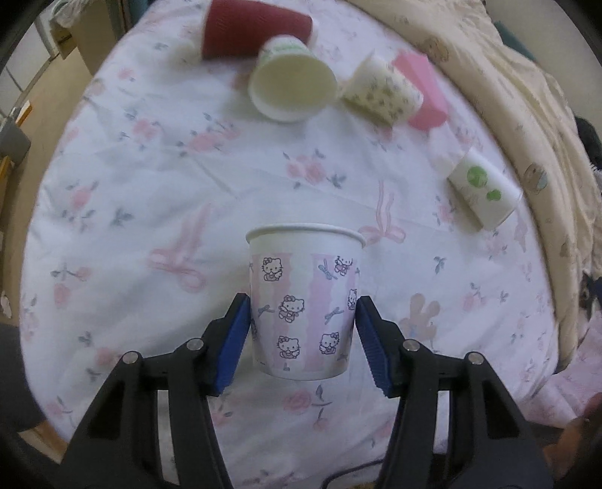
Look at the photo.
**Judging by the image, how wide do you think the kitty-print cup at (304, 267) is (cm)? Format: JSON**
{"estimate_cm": 4.9}

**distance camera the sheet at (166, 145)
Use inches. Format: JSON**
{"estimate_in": 6.4}

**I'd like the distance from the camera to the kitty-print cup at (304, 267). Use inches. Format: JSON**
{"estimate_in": 3.8}

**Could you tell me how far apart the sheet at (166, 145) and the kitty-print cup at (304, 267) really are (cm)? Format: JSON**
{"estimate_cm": 16.4}

